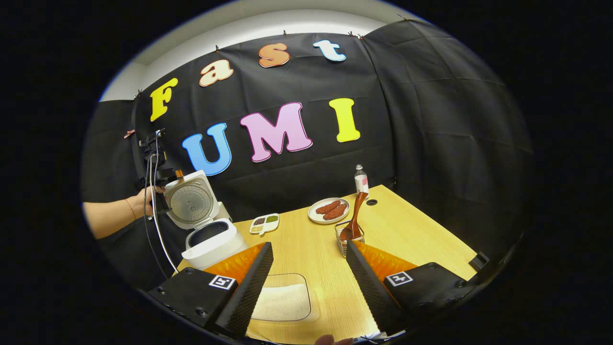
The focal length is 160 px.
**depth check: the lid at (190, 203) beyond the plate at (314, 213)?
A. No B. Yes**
A

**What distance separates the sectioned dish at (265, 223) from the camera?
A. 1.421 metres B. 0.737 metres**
B

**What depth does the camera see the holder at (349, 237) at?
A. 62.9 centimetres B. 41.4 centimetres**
B

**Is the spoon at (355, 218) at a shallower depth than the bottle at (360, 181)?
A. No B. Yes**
B

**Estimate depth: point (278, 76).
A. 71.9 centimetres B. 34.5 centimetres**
A

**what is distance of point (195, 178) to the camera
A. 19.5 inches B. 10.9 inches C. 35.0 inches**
A

